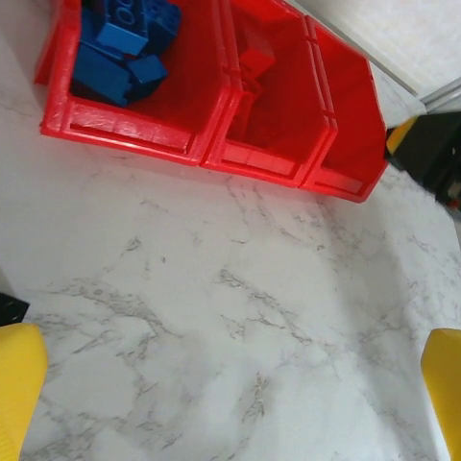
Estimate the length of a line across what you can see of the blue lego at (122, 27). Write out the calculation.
Actual span ≈ 3.6 cm
Opposite edges: (95, 27), (146, 27)
Span in the image = 146 - 95 = 51 px
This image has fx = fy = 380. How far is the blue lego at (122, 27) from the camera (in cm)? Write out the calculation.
Depth = focal length · actual span / span in the image = 380 · 3.6 / 51 = 26.8 cm
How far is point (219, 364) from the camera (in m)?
0.298
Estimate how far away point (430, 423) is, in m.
0.462
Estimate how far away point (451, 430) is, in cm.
8.7
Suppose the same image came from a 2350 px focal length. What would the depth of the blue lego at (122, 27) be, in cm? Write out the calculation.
Depth = focal length · actual span / span in the image = 2350 · 3.6 / 51 = 165.9 cm
